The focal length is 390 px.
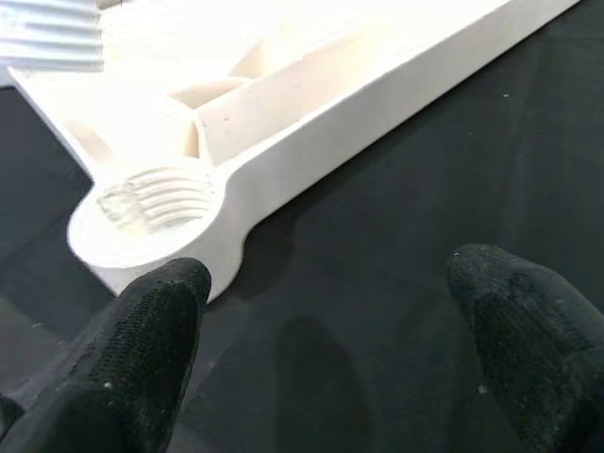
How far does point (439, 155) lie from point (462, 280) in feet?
0.457

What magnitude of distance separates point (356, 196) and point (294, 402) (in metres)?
0.106

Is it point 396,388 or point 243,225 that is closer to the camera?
point 396,388

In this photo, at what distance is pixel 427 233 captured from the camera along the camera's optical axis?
0.587 feet

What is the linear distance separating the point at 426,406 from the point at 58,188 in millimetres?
238

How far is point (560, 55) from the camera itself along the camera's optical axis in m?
0.274

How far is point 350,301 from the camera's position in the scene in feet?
0.523

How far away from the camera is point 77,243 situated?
0.141 m

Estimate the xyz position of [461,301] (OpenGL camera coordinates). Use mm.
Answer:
(38, -18, -93)

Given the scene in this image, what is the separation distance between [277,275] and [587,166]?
0.166m

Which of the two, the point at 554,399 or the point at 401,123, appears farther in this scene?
the point at 401,123

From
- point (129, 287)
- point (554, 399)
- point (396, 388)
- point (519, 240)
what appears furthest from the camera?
point (519, 240)

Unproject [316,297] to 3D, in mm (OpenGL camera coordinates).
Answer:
(5, -30, -163)

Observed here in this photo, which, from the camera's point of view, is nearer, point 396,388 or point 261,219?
point 396,388

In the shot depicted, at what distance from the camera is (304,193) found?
0.677ft

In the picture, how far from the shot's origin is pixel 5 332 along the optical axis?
17.0cm

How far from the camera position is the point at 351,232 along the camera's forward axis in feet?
0.605

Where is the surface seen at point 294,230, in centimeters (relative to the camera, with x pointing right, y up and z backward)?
(-0.5, -0.2, -18.9)

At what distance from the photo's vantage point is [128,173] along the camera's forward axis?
0.508 feet

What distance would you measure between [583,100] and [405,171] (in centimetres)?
12.9

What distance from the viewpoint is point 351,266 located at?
171mm

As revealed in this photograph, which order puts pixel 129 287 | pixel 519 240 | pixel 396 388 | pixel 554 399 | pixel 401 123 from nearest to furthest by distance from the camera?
pixel 554 399
pixel 129 287
pixel 396 388
pixel 519 240
pixel 401 123

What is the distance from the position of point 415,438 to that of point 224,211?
103 mm
